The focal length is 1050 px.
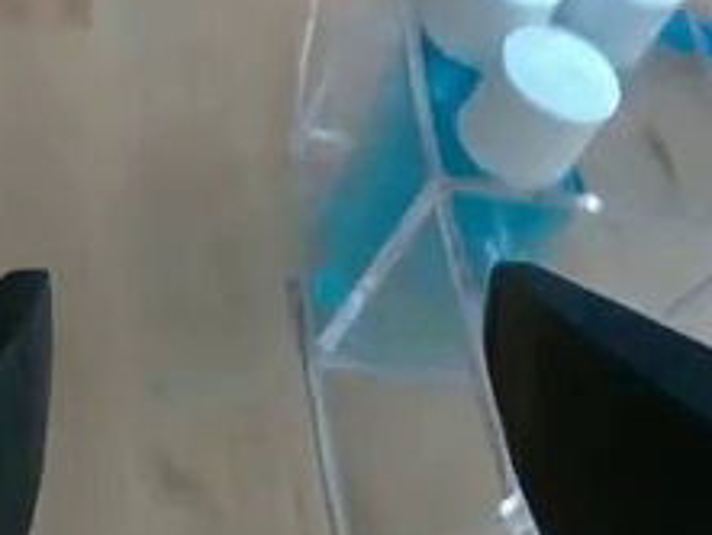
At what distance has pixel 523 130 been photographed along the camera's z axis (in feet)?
0.62

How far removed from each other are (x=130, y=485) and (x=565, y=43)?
12.6 cm

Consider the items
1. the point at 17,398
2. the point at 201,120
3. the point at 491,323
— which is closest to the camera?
the point at 17,398

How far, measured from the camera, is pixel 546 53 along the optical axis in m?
0.19

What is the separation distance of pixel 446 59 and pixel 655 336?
0.13 meters

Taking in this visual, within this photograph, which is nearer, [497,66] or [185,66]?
[497,66]

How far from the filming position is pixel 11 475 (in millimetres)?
88

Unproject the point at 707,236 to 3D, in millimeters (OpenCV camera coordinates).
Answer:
(99, -10, 321)

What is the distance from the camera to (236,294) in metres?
0.26

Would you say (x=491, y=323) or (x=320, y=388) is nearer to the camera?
(x=491, y=323)

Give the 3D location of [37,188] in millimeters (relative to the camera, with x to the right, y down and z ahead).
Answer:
(-79, -19, 252)

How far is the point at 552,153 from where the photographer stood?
19.3 cm

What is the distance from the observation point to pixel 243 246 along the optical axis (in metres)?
0.27

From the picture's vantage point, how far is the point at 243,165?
27.7 cm

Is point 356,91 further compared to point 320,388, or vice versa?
point 356,91

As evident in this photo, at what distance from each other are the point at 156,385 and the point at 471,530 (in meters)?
0.08

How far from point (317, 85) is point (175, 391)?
0.10m

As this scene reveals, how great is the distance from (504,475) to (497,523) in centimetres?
1.1

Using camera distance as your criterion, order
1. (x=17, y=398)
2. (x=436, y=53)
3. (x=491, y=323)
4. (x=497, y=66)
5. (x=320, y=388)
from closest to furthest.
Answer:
(x=17, y=398)
(x=491, y=323)
(x=497, y=66)
(x=436, y=53)
(x=320, y=388)

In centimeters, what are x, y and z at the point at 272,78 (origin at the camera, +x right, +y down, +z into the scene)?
(-2.4, -5.4, 29.5)

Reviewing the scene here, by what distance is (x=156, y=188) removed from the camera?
0.26 meters

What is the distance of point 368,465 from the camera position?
0.812ft

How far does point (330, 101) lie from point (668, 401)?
0.23 metres
